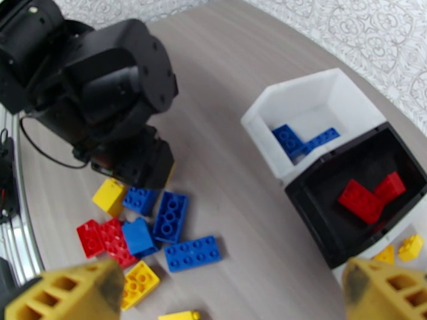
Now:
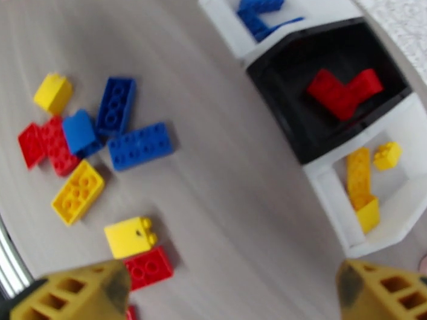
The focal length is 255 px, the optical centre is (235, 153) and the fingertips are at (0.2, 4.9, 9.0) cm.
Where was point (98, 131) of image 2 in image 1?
[155, 238]
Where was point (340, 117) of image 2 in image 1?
[367, 221]
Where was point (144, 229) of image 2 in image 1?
out of view
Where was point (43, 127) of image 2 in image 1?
[102, 226]
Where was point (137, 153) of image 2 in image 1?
[190, 259]
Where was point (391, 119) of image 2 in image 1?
[414, 216]
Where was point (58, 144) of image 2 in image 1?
[117, 243]
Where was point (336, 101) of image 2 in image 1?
[364, 207]
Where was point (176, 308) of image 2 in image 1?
out of view
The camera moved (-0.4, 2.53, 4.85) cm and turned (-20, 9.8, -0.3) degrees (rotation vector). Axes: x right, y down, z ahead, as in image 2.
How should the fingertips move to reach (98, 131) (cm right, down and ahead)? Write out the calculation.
Match in image 1: (155, 238)
Lens distortion: too large to triangulate
Depth ≈ 23.1 cm
Right of the camera ≈ -14.1 cm
Down from the camera ≈ -2.3 cm
Offset = (right, down, depth) - fingertips = (-14.1, -2.3, 23.1) - (0.2, 4.9, 9.0) = (-14.3, -7.2, 14.1) cm
Between the fingers? no
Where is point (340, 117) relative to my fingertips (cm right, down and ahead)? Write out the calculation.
Match in image 1: (367, 221)
Lens distortion: too large to triangulate
Depth ≈ 29.5 cm
Right of the camera ≈ 13.1 cm
Down from the camera ≈ -4.6 cm
Offset = (right, down, depth) - fingertips = (13.1, -4.6, 29.5) - (0.2, 4.9, 9.0) = (12.9, -9.5, 20.5) cm
Between the fingers? no
